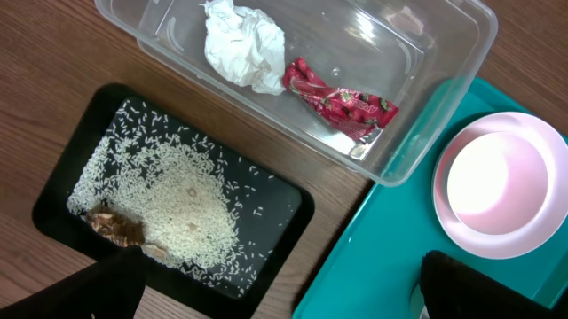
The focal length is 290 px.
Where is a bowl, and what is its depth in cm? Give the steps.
Position in the image: (500, 229)
Edges: (500, 112), (500, 258)
Apparent size = 258 − 112 = 146 px
Physical size ≈ 18.4 cm
Distance from the camera = focal length × physical size / apparent size = 290 × 18.4 / 146 = 36.5 cm
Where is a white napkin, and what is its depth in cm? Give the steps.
Position in the image: (245, 35)
Edges: (205, 47), (283, 47)
Apparent size = 283 − 205 = 78 px
Physical size ≈ 8.4 cm
Distance from the camera = focal length × physical size / apparent size = 290 × 8.4 / 78 = 31.2 cm
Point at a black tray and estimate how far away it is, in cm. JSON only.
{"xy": [272, 230], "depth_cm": 36.5}
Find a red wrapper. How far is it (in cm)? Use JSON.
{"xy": [356, 111], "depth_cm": 30.6}
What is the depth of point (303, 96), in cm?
32.0
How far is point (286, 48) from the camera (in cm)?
34.5
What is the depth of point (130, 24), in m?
0.278
